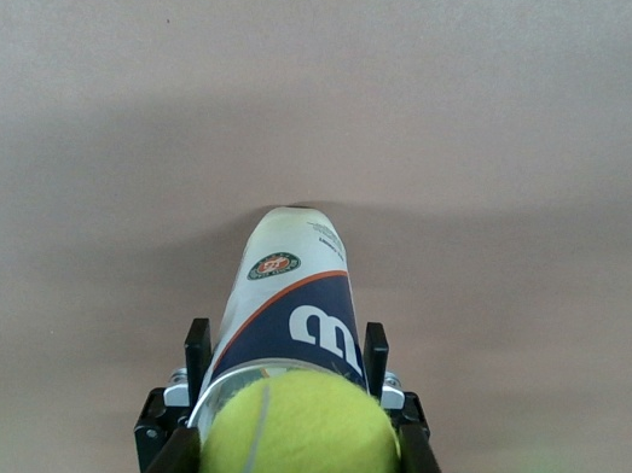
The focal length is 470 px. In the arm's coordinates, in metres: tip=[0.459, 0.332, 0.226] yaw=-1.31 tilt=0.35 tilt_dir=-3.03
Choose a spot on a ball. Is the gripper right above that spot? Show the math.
Ball: at (302, 465)
Spot straight below the gripper: (327, 224)
Error right in the image ~ 0.005 m (measured parallel to the ground, though from here the point appears left of the landing spot)
Error up in the image ~ 0.022 m (measured parallel to the ground, though from here the point appears below the landing spot)
Image right, in the arm's axes = (cos(yaw), sin(yaw)) = (cos(-1.31), sin(-1.31)) = (0.258, -0.966)
Image up, in the arm's axes = (-sin(yaw), cos(yaw)) = (0.966, 0.258)
Move = error right * image right + error up * image up = 0.005 * (0.258, -0.966) + 0.022 * (0.966, 0.258) = (0.023, 0.001) m
New position = tip + move = (0.459, 0.332) + (0.023, 0.001) = (0.482, 0.333) m
Length of the move = sqrt(0.023**2 + 0.001**2) = 0.023 m
Lined up (within 0.02 m)? 0.023 >= 0.02, so no
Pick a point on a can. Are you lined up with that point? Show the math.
Can: at (291, 295)
Spot straight below the gripper: (327, 224)
Error right in the image ~ -0.008 m
Error up in the image ~ 0.025 m (measured parallel to the ground, though from here the point appears below the landing spot)
Image right, in the arm's axes = (cos(yaw), sin(yaw)) = (cos(-1.31), sin(-1.31)) = (0.258, -0.966)
Image up, in the arm's axes = (-sin(yaw), cos(yaw)) = (0.966, 0.258)
Move = error right * image right + error up * image up = -0.008 * (0.258, -0.966) + 0.025 * (0.966, 0.258) = (0.022, 0.014) m
New position = tip + move = (0.459, 0.332) + (0.022, 0.014) = (0.481, 0.346) m
Length of the move = sqrt(0.022**2 + 0.014**2) = 0.026 m
Lined up (within 0.02 m)? 0.026 >= 0.02, so no
